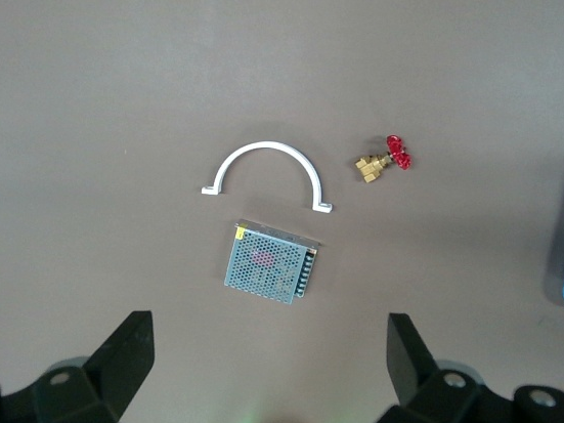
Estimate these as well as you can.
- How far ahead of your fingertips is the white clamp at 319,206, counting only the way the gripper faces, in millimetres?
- 427 millimetres
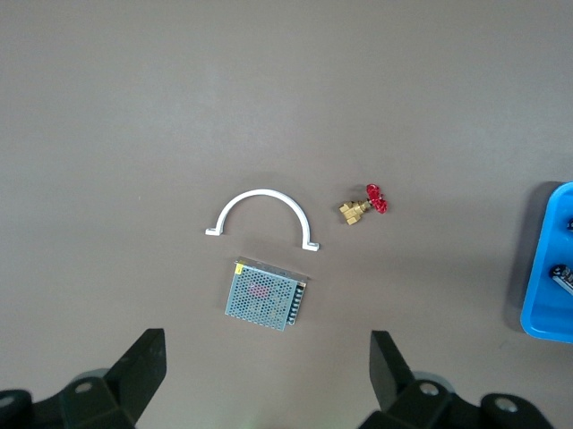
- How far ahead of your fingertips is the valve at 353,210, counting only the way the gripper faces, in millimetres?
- 417 millimetres
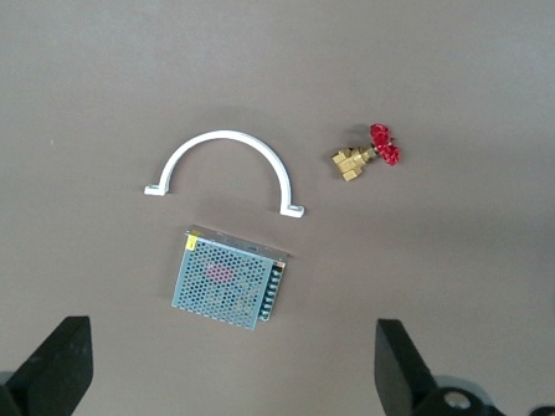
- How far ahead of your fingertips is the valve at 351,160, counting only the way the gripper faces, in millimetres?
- 410 millimetres
